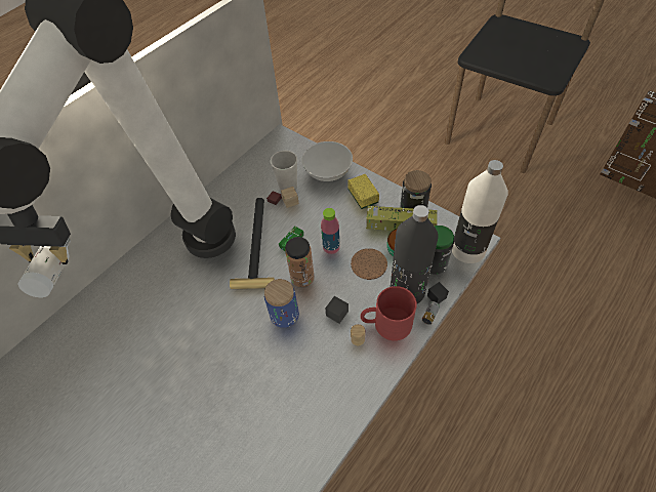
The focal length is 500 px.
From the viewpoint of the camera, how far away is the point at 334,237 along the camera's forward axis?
4.111 feet

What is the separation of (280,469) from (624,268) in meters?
1.643

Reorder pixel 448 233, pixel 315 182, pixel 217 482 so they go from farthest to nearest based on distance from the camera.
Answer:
pixel 315 182 → pixel 448 233 → pixel 217 482

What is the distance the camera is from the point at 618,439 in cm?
160.3

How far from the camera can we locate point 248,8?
4.147 feet

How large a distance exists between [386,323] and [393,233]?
0.287 m

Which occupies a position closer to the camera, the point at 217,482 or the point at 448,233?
the point at 217,482

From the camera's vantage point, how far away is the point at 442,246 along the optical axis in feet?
3.802

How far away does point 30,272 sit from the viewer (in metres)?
0.877

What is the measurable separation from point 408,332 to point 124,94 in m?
0.771

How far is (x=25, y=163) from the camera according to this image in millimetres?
749

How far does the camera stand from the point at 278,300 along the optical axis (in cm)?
109.9

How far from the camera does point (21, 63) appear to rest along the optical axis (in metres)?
0.739

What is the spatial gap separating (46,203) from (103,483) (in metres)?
0.598

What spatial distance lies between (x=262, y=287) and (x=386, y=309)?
0.313m

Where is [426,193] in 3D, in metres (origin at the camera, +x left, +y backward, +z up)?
(-0.259, -1.296, 0.138)

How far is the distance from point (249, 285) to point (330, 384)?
322 millimetres

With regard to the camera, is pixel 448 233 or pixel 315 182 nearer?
pixel 448 233

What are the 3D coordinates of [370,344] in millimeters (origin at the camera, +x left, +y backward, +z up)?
(-99, -1155, -231)

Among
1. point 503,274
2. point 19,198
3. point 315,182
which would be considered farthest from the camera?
point 503,274

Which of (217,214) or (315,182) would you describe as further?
(315,182)

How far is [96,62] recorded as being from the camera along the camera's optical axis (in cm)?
77.3

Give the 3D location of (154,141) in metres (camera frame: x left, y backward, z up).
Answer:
(0.344, -0.979, 0.206)
